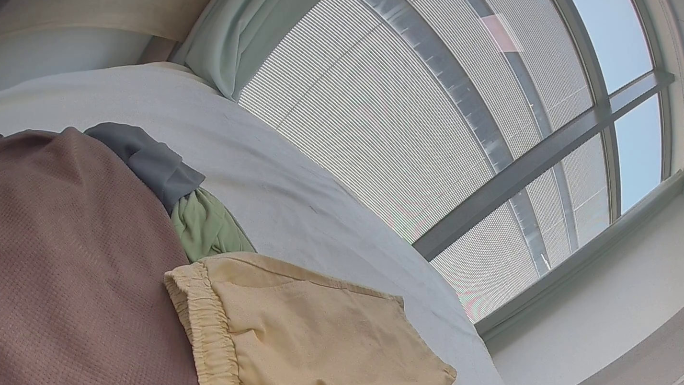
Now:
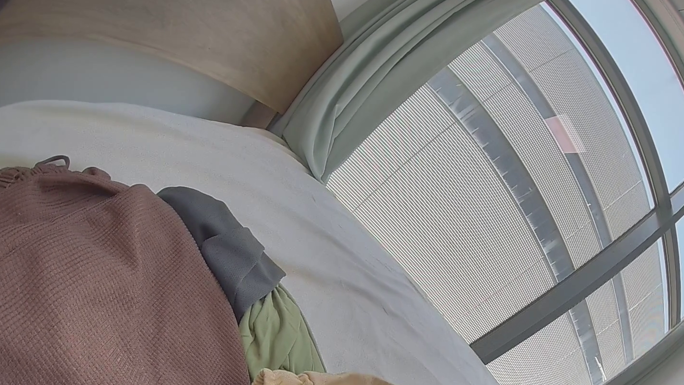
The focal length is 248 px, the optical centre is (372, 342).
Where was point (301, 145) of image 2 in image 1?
[205, 67]
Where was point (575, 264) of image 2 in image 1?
[515, 158]
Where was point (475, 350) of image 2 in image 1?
[417, 248]
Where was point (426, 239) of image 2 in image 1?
[353, 142]
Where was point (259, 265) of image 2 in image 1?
[180, 170]
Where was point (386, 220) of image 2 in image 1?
[308, 128]
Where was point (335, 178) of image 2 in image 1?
[247, 93]
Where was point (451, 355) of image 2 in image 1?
[389, 250]
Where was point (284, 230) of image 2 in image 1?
[200, 147]
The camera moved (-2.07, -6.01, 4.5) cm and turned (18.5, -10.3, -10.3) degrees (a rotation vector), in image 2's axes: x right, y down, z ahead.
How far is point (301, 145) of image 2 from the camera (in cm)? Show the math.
In image 1: (205, 67)
Lens distortion: too large to triangulate
Depth by eye ≈ 75.3 cm
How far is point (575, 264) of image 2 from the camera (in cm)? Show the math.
In image 1: (515, 158)
Lens distortion: too large to triangulate
Depth by eye ≈ 116.9 cm
